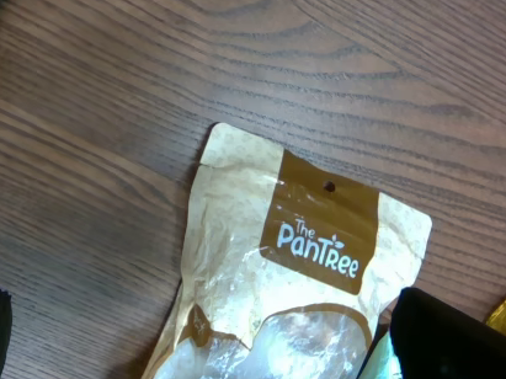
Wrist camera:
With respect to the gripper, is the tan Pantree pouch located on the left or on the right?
Right

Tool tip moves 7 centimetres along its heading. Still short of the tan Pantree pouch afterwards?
Yep

